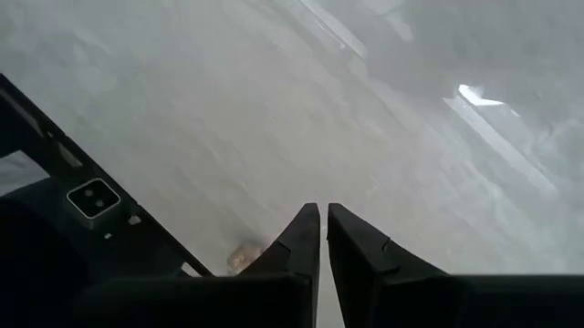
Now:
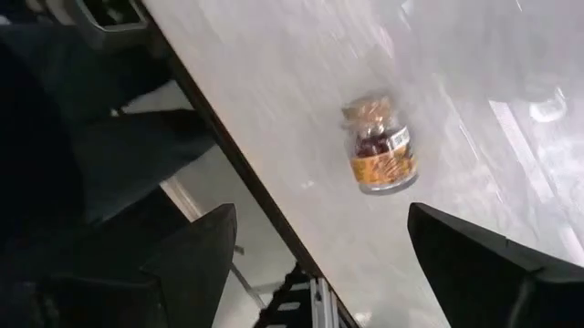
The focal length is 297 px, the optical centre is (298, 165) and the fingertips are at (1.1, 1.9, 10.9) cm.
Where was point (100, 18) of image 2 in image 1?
[89, 210]
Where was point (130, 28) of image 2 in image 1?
[109, 208]
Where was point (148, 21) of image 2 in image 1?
[122, 195]
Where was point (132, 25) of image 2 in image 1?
[112, 205]
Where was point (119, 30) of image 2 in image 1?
[102, 213]
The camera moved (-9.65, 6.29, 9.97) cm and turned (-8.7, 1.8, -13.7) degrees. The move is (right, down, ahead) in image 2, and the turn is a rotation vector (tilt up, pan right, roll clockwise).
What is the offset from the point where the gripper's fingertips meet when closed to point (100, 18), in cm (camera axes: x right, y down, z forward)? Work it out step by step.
In image 1: (89, 210)
Lens distortion: small
Corrected for the turn = (89, 210) rotated by (8.7, -1.8, 13.7) degrees = (75, 113)
Parallax in y = 113 - 18 = 95 px
Pixels from centre = 113 - 165 = -52 px
Depth = (focal length * move down - pixels from centre * move ahead) / parallax = (297 * 6.29 - (-52) * 9.97) / 95 = (1868.13 - (-518.44)) / 95 = 2386.57 / 95 = 25.1 cm
Right of the camera: about -16.9 cm
Down from the camera: about -12.6 cm
From the fingertips = (right, down, depth) - fingertips = (-16.9, -12.6, 25.1) - (1.1, 1.9, 10.9) = (-18.0, -14.5, 14.2) cm
Between the fingers? no
